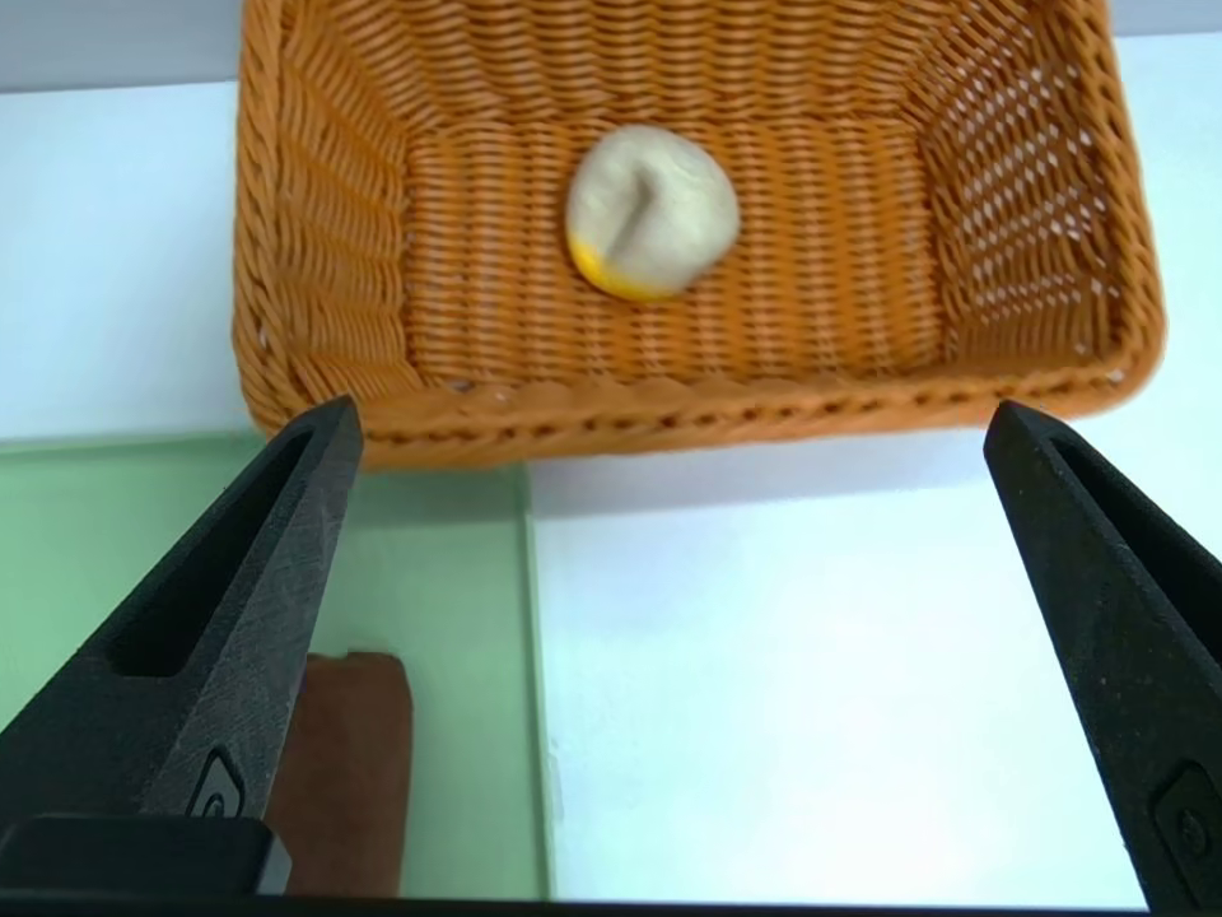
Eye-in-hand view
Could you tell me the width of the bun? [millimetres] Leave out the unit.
65
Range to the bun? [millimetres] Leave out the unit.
307
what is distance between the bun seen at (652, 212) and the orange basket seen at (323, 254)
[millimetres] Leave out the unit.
119
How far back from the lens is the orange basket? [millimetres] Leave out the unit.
288
